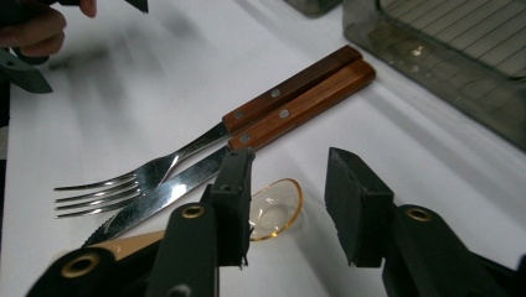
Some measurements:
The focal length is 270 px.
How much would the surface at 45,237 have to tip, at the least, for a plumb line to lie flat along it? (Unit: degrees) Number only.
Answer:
90
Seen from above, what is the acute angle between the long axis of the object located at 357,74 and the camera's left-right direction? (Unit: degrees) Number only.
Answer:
29
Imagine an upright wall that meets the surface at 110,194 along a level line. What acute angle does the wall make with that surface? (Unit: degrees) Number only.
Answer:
84
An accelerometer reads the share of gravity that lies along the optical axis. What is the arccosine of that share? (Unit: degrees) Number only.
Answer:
36
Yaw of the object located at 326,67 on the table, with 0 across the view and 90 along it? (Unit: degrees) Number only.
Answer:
28
